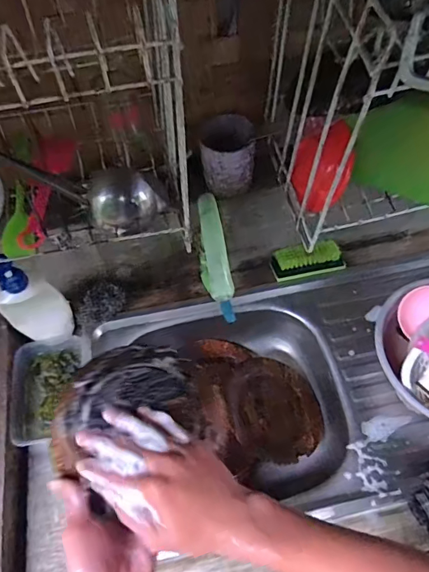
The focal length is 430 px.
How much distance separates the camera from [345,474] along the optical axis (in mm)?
655

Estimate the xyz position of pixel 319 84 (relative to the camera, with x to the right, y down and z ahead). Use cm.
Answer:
(12.2, -23.3, 50.2)

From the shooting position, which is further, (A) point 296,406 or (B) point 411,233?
(B) point 411,233

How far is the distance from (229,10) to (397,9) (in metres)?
0.279

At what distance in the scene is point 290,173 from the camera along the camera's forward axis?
0.608m

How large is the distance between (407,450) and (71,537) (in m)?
0.511

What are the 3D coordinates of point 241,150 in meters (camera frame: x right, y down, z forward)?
(0.038, -0.194, 0.618)

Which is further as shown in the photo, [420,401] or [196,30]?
[420,401]

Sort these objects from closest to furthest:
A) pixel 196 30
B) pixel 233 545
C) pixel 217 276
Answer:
pixel 233 545 < pixel 217 276 < pixel 196 30

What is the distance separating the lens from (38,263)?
72.6cm

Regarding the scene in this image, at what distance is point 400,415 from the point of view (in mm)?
691

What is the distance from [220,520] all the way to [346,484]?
342 millimetres

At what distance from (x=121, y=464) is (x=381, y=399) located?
0.482 metres

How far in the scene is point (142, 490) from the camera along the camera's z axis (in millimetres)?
387

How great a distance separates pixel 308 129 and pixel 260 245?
29.0cm

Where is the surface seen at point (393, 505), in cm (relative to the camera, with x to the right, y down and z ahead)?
(25.8, 31.6, 62.1)

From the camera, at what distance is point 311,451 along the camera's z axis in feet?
2.414

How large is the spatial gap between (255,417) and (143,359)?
0.323m

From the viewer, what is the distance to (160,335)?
2.931 ft

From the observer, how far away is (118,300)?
2.554ft

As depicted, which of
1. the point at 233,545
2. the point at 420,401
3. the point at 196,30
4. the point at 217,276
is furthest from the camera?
the point at 420,401

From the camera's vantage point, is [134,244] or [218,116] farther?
[134,244]

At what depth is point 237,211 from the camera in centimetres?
78.8
